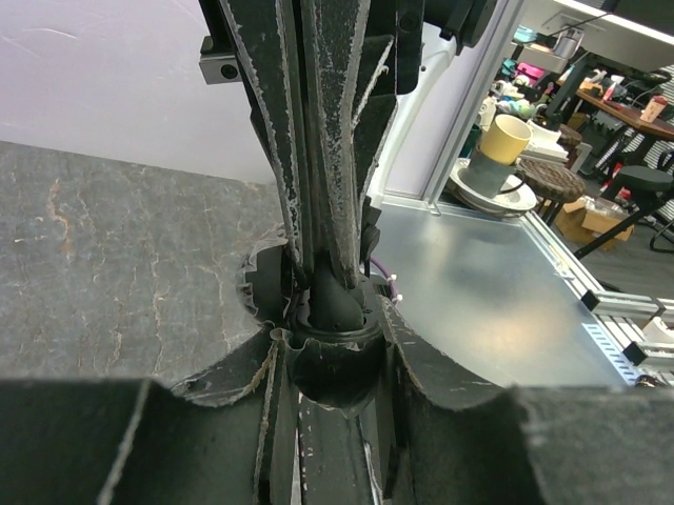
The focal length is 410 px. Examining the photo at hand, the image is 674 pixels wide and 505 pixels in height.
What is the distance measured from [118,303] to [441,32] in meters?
0.446

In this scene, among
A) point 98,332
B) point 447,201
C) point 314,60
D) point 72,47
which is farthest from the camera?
point 447,201

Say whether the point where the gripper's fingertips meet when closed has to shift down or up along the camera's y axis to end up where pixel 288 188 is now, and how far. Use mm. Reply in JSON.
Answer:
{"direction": "up", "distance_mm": 34}

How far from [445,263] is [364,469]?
1.294 ft

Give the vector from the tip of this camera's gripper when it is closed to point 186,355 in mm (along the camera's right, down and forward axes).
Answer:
(-159, 85, 273)

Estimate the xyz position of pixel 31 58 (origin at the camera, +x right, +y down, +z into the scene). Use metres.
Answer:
(-0.462, -0.291, 0.605)

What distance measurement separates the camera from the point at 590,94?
3.259m

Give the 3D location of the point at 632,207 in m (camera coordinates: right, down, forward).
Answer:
(2.185, -0.352, 3.085)

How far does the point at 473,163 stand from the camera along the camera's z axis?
2.895 feet

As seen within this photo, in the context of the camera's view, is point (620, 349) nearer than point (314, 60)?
No

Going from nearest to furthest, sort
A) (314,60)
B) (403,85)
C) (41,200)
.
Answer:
(314,60) < (403,85) < (41,200)

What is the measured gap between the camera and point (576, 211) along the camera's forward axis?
110.85 inches

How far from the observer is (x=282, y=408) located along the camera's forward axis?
8.4 cm

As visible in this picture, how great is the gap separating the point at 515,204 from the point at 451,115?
0.252 metres

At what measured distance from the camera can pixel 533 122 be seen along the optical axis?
1321mm

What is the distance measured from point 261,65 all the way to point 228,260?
481 millimetres

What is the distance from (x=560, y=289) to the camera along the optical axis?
72.3 centimetres

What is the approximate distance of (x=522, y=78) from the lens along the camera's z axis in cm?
137.2

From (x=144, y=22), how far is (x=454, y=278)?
0.607 meters

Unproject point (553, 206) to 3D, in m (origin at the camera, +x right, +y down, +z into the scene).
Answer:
(0.962, -0.218, 1.876)

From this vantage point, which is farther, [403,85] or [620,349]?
[620,349]

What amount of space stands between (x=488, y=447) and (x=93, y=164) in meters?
0.746

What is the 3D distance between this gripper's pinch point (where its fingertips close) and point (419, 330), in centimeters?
41.4

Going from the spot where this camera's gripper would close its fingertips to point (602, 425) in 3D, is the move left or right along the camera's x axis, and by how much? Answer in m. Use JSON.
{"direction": "right", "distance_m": 0.022}

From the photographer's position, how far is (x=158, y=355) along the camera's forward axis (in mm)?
412

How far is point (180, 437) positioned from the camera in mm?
41
